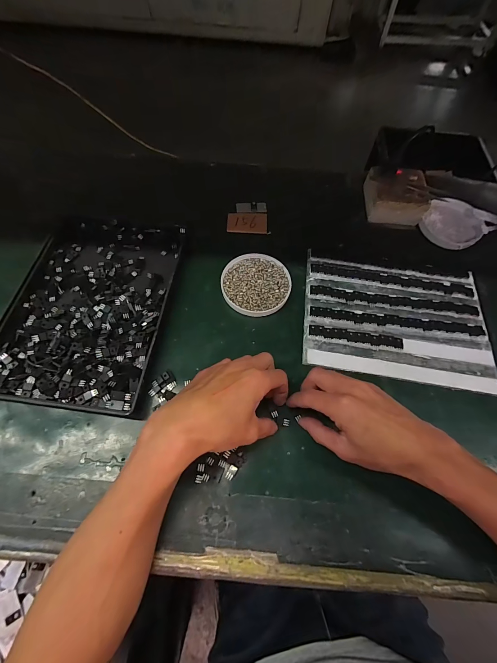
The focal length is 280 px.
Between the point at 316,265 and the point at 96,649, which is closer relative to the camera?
the point at 96,649

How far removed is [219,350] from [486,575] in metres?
0.35

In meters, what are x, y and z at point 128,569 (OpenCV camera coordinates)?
(-0.097, 0.192, 0.225)

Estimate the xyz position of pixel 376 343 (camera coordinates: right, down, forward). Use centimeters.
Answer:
(16.4, 1.6, 36.1)

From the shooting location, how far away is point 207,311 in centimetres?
39.1

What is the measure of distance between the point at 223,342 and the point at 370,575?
283 mm

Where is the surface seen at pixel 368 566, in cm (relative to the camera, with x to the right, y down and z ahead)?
(11.6, 22.6, 26.9)

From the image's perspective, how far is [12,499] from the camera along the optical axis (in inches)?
11.24

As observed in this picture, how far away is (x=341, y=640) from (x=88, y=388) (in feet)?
1.47

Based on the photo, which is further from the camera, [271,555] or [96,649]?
[271,555]

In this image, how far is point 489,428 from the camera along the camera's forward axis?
1.083ft

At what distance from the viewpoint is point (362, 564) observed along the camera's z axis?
270mm

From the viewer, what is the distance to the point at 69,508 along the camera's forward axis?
28.6 centimetres

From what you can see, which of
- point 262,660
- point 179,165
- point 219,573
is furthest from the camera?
point 179,165

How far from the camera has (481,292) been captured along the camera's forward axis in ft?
1.36

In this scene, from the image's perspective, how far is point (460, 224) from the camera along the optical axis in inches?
18.70

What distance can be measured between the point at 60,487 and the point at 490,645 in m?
1.40

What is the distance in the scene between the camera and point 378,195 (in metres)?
0.45

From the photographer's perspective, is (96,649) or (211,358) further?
(211,358)

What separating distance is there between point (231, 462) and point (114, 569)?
0.421ft

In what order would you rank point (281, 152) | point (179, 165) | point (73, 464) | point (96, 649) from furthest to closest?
point (281, 152), point (179, 165), point (73, 464), point (96, 649)

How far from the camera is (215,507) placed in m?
0.29

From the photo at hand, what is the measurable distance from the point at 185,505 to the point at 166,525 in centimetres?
2.4
